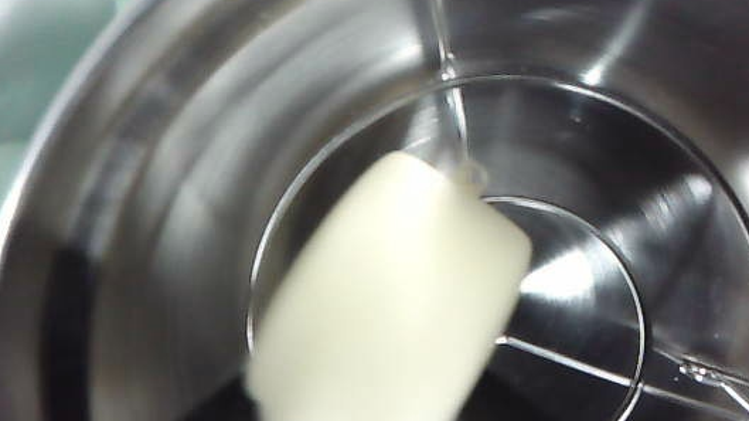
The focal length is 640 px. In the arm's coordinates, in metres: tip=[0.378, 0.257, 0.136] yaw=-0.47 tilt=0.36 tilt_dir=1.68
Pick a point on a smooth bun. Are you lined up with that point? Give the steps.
Smooth bun: pixel (387, 335)
Where the gripper would land: (367, 379)
Gap right in the image ≈ 0.006 m
Gap up in the image ≈ 0.014 m
Image right, in the arm's axes = (cos(yaw), sin(yaw)) = (cos(-0.47), sin(-0.47)) = (0.892, -0.453)
Image up, in the arm's axes = (-sin(yaw), cos(yaw)) = (0.453, 0.892)
Move = gap right · image right + gap up · image up = 0.006 · (0.892, -0.453) + 0.014 · (0.453, 0.892) = (0.012, 0.010) m
Goal = tip + move = (0.378, 0.257) + (0.012, 0.010) = (0.390, 0.267) m
Length of the move = √(0.012² + 0.010²) = 0.016 m
Lined up (within 0.02 m)? 0.016 < 0.02, so yes
